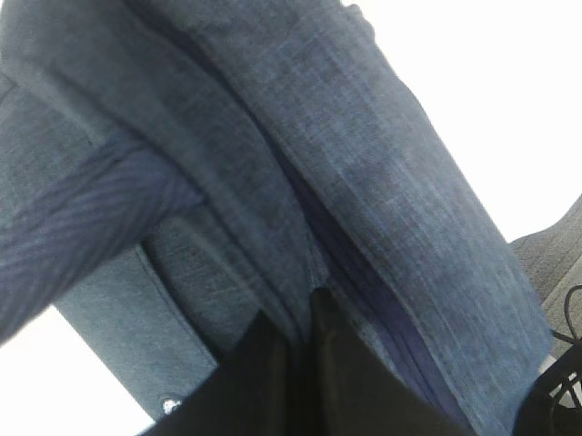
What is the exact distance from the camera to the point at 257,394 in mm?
72

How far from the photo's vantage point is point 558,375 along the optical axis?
1.705 ft

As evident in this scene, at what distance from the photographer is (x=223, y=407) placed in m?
0.068

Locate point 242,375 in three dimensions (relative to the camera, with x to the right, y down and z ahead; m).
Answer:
(-0.008, 0.030, 0.078)

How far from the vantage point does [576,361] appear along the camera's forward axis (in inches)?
20.02

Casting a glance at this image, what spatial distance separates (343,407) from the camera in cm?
6.8

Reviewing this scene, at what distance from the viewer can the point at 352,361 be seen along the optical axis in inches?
3.27

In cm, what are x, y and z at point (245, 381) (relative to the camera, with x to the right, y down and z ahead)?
(-0.8, 3.0, 7.7)

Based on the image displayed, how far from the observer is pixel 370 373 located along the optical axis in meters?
0.079

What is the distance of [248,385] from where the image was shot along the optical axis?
0.075m

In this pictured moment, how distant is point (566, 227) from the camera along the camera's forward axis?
4.013 ft

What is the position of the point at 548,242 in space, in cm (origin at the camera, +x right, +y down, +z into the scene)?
(69.7, 10.6, 122.1)
